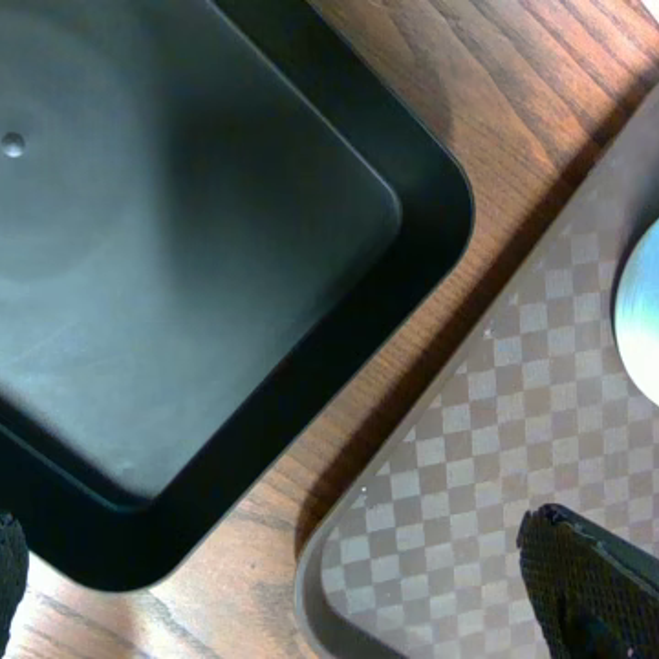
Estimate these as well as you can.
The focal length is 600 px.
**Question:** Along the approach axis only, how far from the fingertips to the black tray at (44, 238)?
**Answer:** 5.3 inches

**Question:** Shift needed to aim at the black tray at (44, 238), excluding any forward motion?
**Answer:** left 3.1 inches, up 0.3 inches

